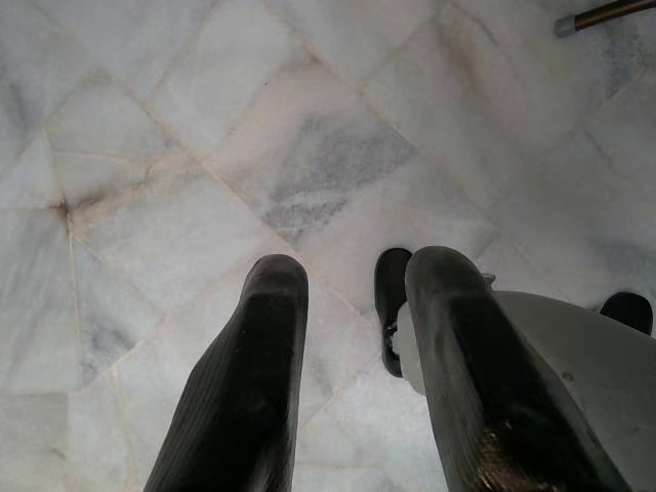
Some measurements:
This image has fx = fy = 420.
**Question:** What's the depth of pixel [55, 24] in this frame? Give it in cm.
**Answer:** 68.1 centimetres

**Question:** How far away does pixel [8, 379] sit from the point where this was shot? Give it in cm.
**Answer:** 69.0 centimetres

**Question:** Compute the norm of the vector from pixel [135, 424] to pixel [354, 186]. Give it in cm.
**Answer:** 52.4 centimetres

